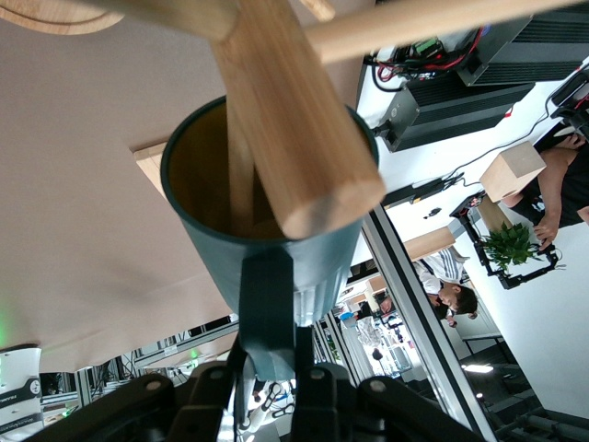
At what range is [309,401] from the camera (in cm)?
9.8

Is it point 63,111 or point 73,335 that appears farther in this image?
point 73,335

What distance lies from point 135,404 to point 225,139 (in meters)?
0.10

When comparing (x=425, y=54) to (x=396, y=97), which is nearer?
(x=425, y=54)

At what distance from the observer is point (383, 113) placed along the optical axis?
0.63m

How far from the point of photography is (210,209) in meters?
0.15

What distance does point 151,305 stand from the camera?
1.13m

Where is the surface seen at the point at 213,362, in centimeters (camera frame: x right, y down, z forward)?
(-3.0, 5.0, 12.8)

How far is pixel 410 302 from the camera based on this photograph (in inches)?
20.82

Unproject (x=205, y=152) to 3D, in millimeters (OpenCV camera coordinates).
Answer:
(-36, -29, 142)

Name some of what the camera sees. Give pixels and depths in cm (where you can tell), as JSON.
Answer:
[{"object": "thin peg", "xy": [433, 22], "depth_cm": 8.2}, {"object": "cup", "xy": [277, 231]}]

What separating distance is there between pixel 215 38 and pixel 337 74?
0.43 metres

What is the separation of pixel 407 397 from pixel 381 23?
0.331 feet

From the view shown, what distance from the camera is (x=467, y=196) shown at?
141.9 cm

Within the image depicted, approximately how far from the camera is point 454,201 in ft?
4.58

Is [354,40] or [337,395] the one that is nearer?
[354,40]

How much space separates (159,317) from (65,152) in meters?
1.00

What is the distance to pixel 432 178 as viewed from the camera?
3.433ft
